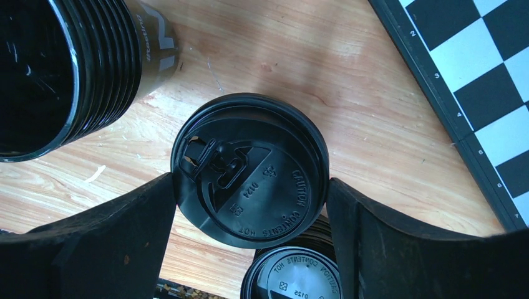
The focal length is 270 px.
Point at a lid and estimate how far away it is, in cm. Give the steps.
Position in the image: (250, 157)
Endpoints: (172, 154), (326, 187)
Size in the image = sqrt((326 - 172)^2 + (187 - 154)^2) = 157 px
Physical size: about 8.2 cm
Depth = focal length * physical size / size in the image = 270 * 8.2 / 157 = 14.1 cm
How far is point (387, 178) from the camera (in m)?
0.24
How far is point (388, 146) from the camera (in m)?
0.23
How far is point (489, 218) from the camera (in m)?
0.25
